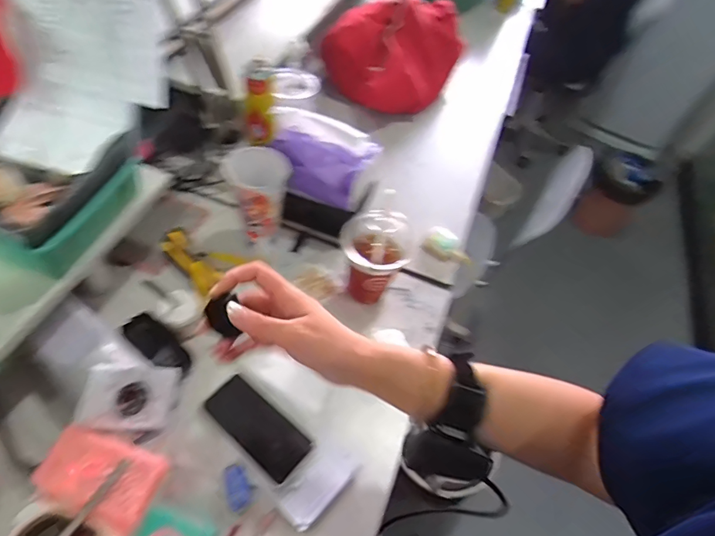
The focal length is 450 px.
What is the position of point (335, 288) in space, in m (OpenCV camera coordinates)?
(-0.034, 0.033, 0.708)

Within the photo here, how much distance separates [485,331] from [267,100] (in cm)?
123.0

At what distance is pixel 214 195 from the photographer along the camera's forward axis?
807mm

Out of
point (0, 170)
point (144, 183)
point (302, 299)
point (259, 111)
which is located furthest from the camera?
point (259, 111)

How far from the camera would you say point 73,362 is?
0.51m

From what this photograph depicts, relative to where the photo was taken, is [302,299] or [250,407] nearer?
[302,299]

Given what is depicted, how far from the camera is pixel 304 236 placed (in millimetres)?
777

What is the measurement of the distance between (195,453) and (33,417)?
7.97 inches

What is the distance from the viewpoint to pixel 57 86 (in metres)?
0.51

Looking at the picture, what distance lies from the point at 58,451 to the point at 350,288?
424 millimetres

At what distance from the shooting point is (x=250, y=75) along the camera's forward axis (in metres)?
0.71

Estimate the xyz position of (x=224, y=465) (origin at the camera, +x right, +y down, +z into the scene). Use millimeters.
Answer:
(-159, 236, 530)

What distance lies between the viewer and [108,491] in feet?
1.46

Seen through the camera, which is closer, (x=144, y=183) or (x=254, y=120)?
(x=144, y=183)

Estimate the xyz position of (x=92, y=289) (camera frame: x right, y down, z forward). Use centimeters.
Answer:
(-38.1, 3.1, 63.8)

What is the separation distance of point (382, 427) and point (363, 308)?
8.09 inches

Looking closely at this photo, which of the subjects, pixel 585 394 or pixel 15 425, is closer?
pixel 585 394

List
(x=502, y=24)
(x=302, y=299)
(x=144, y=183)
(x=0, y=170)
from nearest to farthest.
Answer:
(x=302, y=299) < (x=0, y=170) < (x=144, y=183) < (x=502, y=24)

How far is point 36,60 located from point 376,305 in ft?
1.78

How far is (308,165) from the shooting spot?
69.2 centimetres

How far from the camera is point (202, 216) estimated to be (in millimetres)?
781

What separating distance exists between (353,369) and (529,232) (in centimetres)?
166.4

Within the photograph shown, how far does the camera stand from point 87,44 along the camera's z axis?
49.1 centimetres
